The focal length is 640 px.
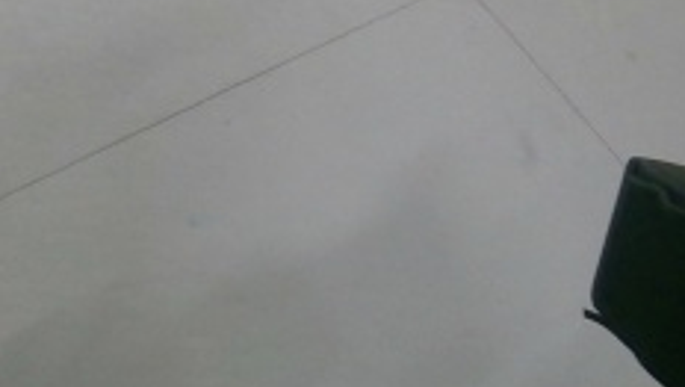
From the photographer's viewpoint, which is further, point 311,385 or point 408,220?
point 408,220

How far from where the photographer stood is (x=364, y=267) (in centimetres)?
13.6

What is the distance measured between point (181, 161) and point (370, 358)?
57 mm

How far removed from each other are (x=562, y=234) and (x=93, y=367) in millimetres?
105

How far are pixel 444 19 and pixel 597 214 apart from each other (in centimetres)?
6.1

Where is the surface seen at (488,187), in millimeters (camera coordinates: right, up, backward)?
(32, 1, -152)

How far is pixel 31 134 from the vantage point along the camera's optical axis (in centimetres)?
12.9

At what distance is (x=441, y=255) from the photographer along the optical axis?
0.464 feet

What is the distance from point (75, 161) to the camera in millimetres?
129

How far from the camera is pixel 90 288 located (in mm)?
118

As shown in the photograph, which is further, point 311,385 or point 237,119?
point 237,119

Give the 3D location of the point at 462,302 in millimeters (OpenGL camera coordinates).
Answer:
(24, -23, -138)

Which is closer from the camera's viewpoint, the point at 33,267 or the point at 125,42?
the point at 33,267

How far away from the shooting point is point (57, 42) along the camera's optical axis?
14.0cm

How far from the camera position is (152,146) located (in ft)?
0.443

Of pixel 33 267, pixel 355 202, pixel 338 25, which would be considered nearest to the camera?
pixel 33 267

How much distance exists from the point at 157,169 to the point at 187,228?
0.015 metres

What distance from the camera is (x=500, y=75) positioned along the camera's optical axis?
168 mm

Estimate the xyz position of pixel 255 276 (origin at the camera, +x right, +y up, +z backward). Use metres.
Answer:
(-0.018, -0.017, -0.128)

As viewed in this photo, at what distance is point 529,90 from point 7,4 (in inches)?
4.98

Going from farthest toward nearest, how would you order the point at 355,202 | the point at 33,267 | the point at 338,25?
1. the point at 338,25
2. the point at 355,202
3. the point at 33,267

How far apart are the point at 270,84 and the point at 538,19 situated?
76 mm

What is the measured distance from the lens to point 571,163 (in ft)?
0.529
